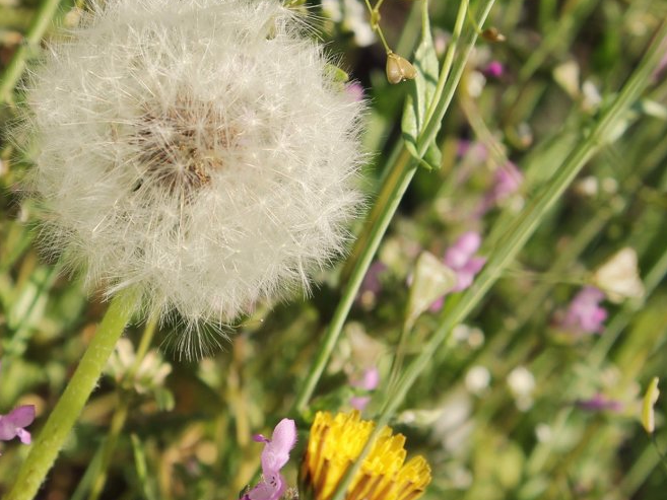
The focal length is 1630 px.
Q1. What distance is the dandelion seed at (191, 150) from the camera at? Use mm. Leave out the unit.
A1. 217

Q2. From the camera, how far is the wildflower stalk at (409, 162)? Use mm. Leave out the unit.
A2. 221

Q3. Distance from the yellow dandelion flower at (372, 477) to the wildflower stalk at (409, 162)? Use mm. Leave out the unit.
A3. 44

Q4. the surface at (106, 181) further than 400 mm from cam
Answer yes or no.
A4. No.

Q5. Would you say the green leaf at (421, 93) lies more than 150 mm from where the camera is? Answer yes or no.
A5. Yes.

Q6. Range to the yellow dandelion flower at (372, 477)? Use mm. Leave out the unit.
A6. 203

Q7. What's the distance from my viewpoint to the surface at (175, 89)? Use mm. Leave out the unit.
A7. 218

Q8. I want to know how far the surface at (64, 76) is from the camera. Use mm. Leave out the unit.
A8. 221

